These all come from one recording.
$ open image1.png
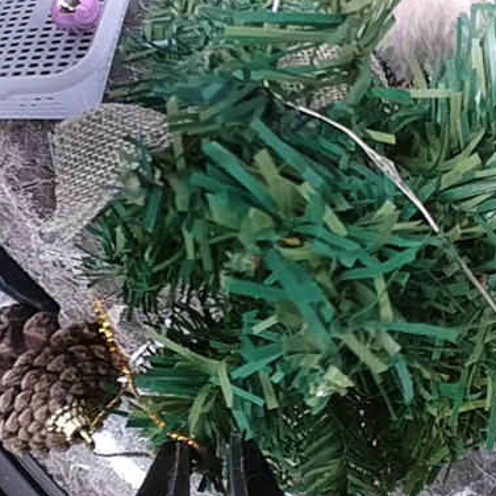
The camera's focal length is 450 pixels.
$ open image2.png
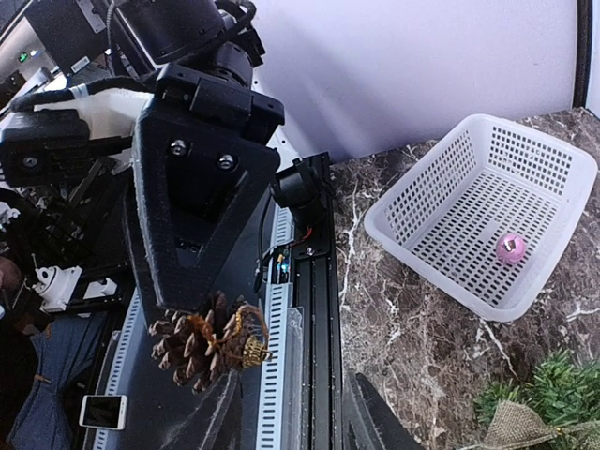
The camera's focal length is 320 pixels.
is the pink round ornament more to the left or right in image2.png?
right

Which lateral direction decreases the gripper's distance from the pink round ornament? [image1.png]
left

